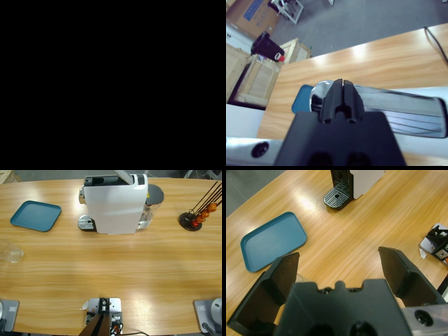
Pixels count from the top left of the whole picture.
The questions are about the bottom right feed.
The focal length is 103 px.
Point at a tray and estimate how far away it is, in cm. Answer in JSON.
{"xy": [271, 240], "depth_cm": 39.1}
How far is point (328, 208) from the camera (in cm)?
40.6
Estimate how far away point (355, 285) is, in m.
0.307
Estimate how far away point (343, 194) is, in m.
0.381
